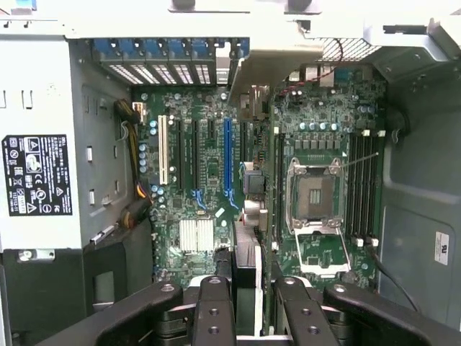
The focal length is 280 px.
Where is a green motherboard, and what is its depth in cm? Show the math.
Location: (196, 145)
Edges: (150, 189), (380, 175)
Size in pixels = √((380 − 150)² + (189 − 175)²) = 230 px
Physical size ≈ 30.4 cm
Distance = focal length × physical size ÷ size in pixels = 280 × 30.4 ÷ 230 = 37.0 cm
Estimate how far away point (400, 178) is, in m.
0.348
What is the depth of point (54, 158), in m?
0.221
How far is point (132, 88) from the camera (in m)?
0.356
